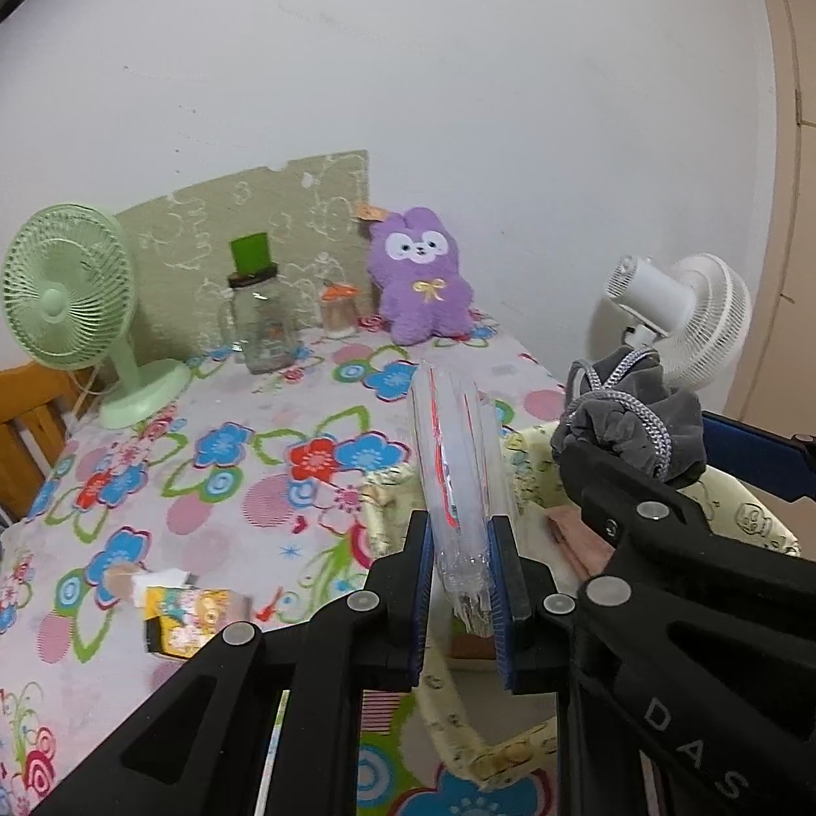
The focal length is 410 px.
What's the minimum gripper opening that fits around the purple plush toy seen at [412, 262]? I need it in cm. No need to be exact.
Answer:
12 cm
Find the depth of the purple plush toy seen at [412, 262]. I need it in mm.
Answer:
537 mm
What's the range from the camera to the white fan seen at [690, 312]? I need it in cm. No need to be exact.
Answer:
63 cm
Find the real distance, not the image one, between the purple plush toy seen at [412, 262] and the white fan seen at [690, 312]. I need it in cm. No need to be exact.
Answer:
50 cm
